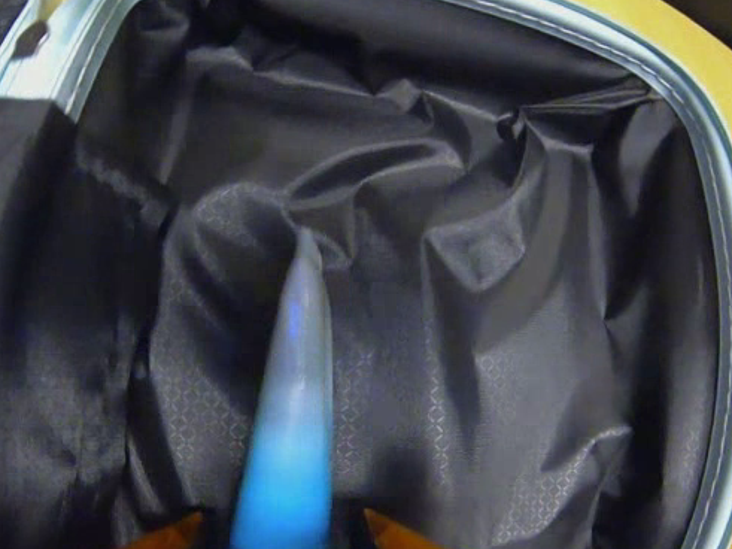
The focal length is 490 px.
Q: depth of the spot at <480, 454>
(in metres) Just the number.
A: 0.151
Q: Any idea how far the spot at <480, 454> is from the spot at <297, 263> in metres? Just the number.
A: 0.097
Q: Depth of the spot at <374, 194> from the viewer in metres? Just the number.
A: 0.162
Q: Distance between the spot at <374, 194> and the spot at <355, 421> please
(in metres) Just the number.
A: 0.086
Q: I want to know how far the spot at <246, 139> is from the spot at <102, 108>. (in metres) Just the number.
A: 0.063
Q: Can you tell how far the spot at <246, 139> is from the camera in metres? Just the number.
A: 0.153
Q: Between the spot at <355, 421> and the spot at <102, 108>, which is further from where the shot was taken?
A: spot at <355, 421>
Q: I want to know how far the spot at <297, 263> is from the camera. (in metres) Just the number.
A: 0.139
